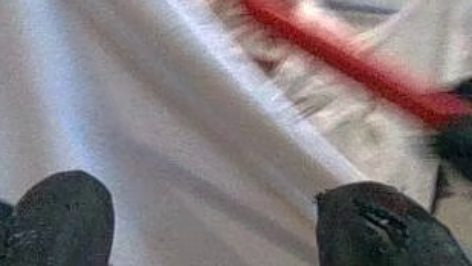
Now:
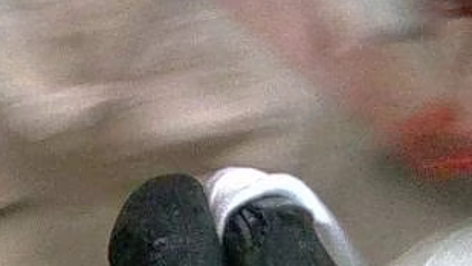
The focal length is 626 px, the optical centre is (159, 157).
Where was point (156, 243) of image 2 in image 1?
on the gripper
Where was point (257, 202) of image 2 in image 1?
on the gripper
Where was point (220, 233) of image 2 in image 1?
on the gripper
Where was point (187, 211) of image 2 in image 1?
on the gripper
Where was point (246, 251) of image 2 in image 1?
on the gripper
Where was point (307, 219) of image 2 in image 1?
on the gripper
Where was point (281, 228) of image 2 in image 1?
on the gripper
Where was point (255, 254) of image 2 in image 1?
on the gripper
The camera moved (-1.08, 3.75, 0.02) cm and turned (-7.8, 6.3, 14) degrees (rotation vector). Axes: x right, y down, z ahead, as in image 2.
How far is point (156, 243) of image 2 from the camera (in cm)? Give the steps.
Match in image 1: it moves with the camera, so can't triangulate
Depth by eye ~ 7.2 cm
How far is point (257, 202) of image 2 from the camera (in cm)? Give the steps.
Match in image 1: it moves with the camera, so can't triangulate
Depth by eye ~ 8.2 cm
